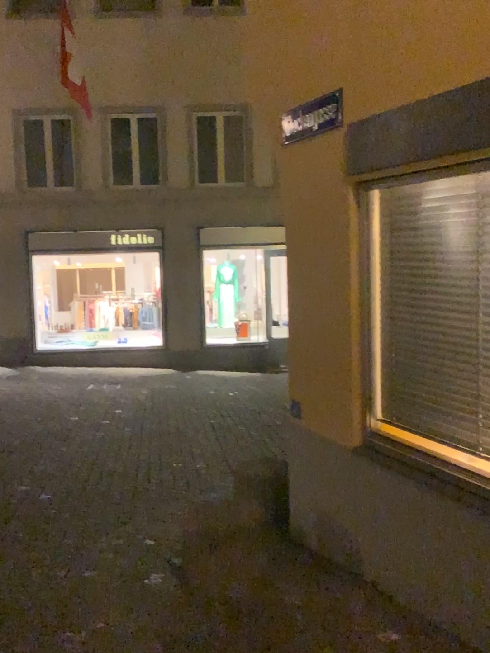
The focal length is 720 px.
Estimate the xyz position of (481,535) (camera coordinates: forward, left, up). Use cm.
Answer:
(323, -104, -92)

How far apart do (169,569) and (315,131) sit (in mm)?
2830

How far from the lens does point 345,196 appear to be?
13.5 ft

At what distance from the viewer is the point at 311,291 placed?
4690mm

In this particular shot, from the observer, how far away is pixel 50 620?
3.84 m

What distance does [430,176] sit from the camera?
3.42 m

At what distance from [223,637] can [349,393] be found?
1.49m

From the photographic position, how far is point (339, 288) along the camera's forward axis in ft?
13.9

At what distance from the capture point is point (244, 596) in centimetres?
399

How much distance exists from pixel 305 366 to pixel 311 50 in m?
2.00

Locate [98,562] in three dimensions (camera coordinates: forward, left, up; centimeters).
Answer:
(460, 93, -149)

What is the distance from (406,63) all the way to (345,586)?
2.81 metres

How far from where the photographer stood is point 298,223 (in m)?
4.73

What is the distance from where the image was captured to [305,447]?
483cm

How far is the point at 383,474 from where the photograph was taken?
3.95m

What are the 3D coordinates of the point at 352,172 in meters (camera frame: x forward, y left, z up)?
(4.08, -0.61, 0.87)
